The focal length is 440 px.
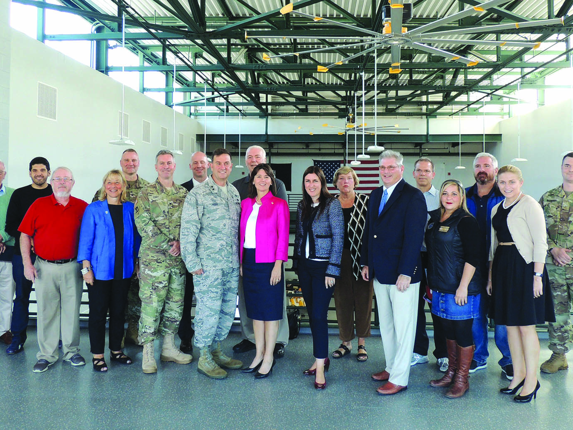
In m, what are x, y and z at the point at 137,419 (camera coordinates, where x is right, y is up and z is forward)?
(-0.88, -1.21, 2.56)

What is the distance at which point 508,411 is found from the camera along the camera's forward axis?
2851mm

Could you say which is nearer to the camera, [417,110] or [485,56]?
[485,56]

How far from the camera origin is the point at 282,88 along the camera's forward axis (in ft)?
41.8

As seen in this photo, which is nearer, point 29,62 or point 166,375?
point 166,375

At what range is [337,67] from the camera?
11.1m

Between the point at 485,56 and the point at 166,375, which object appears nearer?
the point at 166,375

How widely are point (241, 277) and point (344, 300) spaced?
0.87 metres

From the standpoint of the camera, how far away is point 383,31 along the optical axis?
5.38 metres

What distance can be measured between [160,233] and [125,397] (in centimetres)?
115

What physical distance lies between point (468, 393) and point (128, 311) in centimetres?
280

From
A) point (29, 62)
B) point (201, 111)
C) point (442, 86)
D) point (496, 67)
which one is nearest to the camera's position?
point (29, 62)

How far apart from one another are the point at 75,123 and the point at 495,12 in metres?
7.32

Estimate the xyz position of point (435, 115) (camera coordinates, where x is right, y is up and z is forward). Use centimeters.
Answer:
(626, 421, 1937)

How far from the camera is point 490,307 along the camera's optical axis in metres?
3.14

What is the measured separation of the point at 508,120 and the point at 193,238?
18.0m

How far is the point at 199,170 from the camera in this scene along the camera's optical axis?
3.78m

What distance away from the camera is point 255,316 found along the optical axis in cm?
325

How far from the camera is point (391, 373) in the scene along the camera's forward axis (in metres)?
3.11

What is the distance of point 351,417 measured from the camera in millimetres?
2703

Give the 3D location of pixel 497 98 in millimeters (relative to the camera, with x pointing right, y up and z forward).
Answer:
(8387, 4658, 18472)

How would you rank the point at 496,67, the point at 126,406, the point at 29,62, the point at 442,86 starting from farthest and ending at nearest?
the point at 442,86, the point at 496,67, the point at 29,62, the point at 126,406

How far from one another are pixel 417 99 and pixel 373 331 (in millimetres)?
16478
